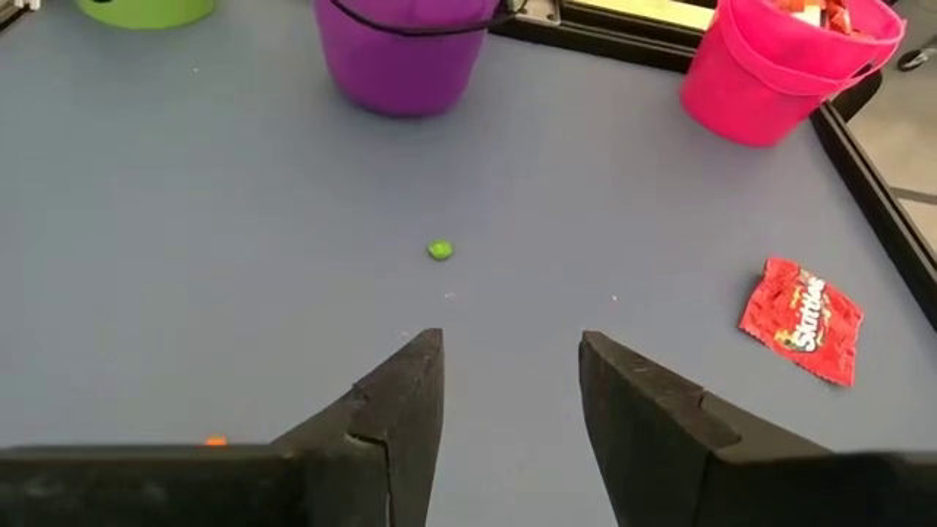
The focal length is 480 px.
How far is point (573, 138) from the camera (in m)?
0.408
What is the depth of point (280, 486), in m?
0.035
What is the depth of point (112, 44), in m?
0.371
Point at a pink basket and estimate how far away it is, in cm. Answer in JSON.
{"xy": [753, 90], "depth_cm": 40.5}
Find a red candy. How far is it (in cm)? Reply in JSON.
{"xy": [801, 316], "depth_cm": 32.1}
